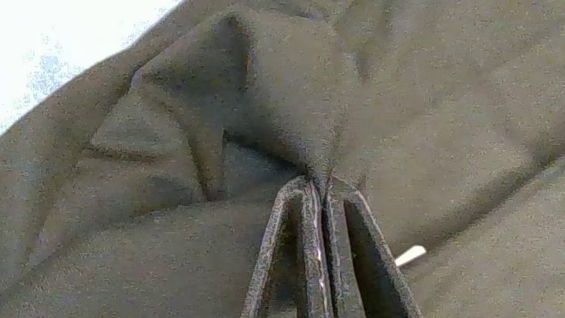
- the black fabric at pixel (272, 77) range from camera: 6.3 inches.
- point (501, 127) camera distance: 8.6 inches.
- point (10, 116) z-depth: 6.6 inches.
